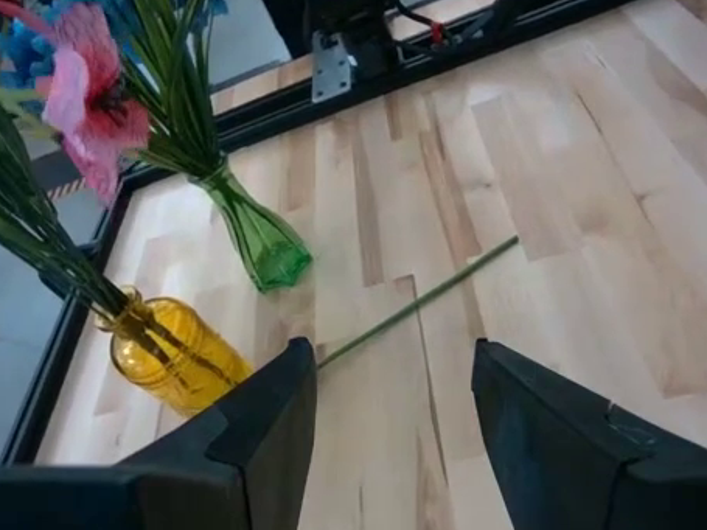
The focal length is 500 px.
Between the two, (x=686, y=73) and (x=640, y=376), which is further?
(x=686, y=73)

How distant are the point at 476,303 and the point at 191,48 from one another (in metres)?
0.265

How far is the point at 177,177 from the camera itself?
0.661m

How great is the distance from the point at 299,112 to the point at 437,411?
42.0cm

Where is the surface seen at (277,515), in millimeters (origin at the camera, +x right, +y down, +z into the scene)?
(-11, 37, 74)

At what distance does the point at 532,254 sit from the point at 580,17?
330mm

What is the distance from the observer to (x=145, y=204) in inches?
25.60

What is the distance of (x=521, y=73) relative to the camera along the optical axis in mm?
530

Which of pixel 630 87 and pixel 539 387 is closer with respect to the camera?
pixel 539 387

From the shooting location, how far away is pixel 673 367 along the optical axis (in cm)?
29.4

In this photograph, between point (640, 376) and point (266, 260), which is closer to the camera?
point (640, 376)

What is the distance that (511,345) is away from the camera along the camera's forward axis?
34.1 cm

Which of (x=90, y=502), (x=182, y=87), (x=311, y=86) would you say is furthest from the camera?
(x=311, y=86)

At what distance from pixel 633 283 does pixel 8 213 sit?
0.368 m

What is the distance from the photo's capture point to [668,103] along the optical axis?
0.428 meters

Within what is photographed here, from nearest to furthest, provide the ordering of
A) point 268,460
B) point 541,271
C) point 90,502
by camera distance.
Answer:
point 90,502 < point 268,460 < point 541,271

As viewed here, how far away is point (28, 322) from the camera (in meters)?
2.161

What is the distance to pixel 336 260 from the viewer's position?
1.496 ft

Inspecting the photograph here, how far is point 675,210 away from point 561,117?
5.79 inches

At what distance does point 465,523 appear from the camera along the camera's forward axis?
0.283 m

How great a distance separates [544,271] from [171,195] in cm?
46.9

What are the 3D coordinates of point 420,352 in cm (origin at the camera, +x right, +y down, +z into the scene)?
(4.8, 6.3, 36.4)

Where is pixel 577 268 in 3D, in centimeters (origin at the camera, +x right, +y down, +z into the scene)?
(16.0, 0.2, 36.0)
